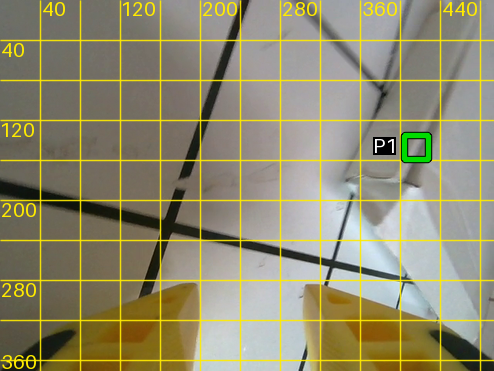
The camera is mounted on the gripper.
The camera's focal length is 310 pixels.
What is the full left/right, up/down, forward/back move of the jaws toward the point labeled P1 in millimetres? right by 79 mm, then up by 25 mm, then forward by 69 mm
